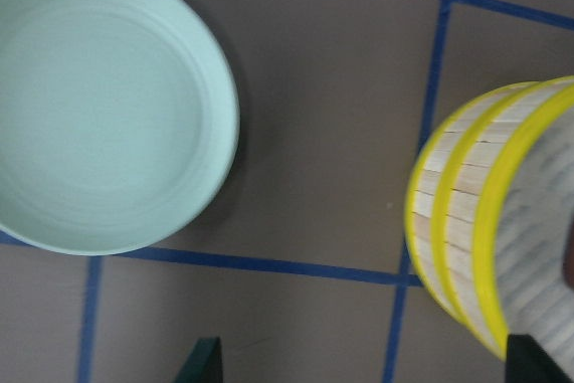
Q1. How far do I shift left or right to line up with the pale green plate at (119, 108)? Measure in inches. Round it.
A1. left by 6 inches

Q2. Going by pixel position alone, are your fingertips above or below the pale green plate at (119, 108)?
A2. below

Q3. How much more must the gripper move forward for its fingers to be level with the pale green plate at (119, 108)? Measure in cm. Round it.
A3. 19 centimeters

